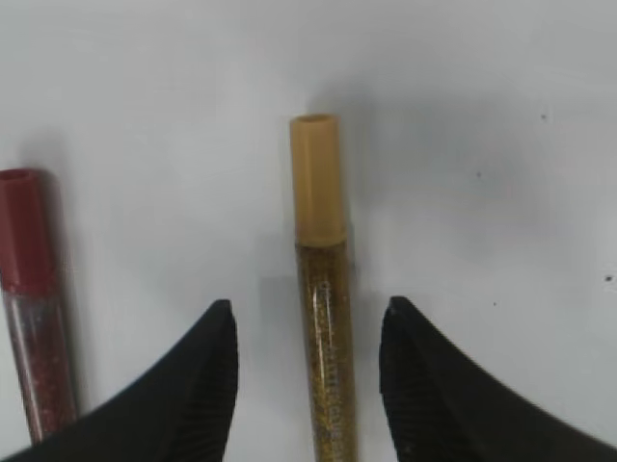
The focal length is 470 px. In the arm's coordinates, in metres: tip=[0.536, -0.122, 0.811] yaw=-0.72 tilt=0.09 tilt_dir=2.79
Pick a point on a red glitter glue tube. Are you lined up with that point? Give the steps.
Red glitter glue tube: at (33, 308)
Where the gripper would land: (308, 293)
Offset right in the picture ≈ -0.082 m
Offset up in the picture ≈ -0.012 m
Picture right, in the arm's axes = (cos(yaw), sin(yaw)) = (cos(-0.72), sin(-0.72)) = (0.752, -0.659)
Picture up, in the arm's axes = (-sin(yaw), cos(yaw)) = (0.659, 0.752)
Move = offset right * picture right + offset up * picture up = -0.082 * (0.752, -0.659) + (-0.012) * (0.659, 0.752) = (-0.070, 0.045) m
New position = tip + move = (0.536, -0.122) + (-0.070, 0.045) = (0.466, -0.077) m
Length of the move = sqrt((-0.070)^2 + 0.045^2) = 0.083 m
Lined up (within 0.02 m)? 0.083 >= 0.02, so no
